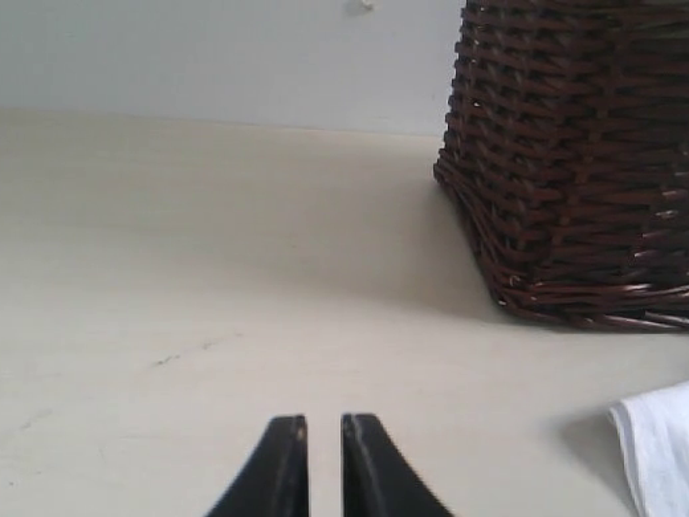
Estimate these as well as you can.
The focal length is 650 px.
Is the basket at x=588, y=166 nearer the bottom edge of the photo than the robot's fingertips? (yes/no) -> No
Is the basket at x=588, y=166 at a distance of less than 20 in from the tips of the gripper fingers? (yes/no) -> Yes
